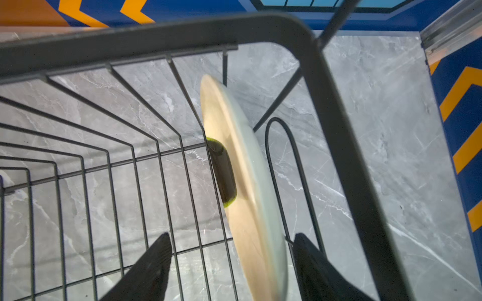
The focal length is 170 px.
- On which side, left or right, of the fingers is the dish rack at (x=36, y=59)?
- Left.
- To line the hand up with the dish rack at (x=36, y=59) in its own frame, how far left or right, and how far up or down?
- 7.7 cm to the left, 8.6 cm up.
